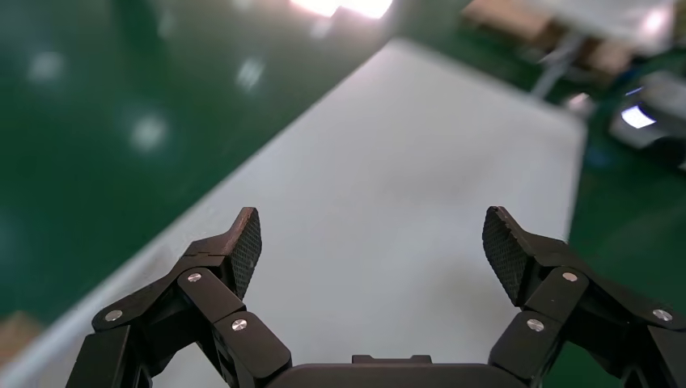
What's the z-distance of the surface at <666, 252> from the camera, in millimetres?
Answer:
about 706 millimetres
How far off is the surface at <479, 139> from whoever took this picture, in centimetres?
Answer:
about 75.4 centimetres
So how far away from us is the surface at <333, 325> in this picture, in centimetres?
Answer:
about 47.5 centimetres
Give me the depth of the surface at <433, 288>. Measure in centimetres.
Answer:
about 53.6 centimetres
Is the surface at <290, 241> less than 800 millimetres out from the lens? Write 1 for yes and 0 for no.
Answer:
1
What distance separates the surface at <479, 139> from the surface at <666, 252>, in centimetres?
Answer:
about 43.6 centimetres
